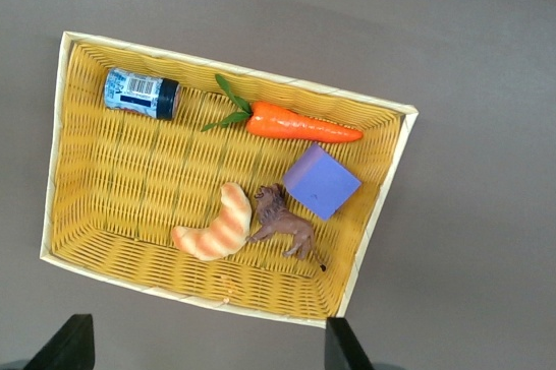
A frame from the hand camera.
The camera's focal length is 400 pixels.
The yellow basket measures 38 centimeters across.
